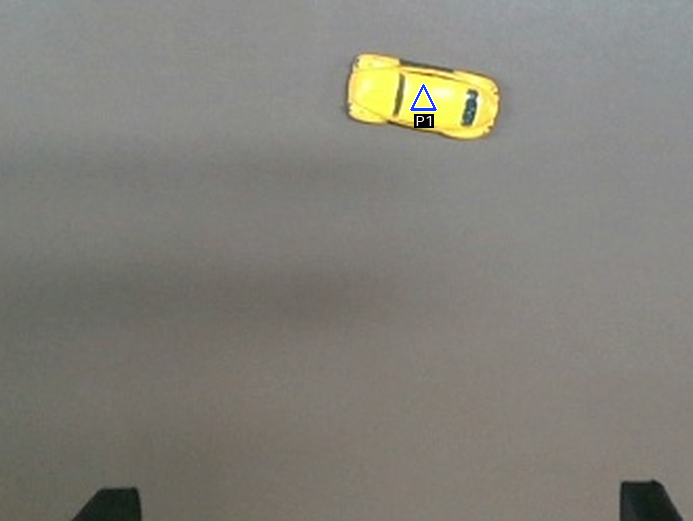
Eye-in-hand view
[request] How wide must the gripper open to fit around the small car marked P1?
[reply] 4.2 cm.
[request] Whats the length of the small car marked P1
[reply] 11.0 cm.
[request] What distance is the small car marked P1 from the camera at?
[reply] 56.9 cm.
